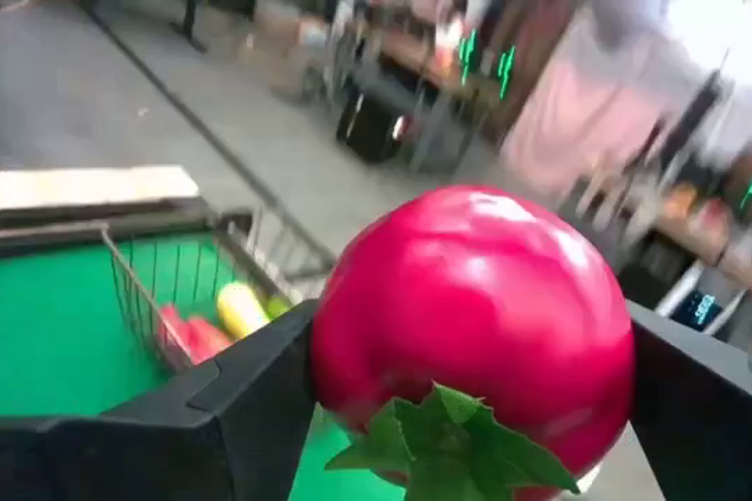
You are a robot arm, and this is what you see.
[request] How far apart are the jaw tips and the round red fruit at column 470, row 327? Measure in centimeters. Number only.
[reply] 3.1
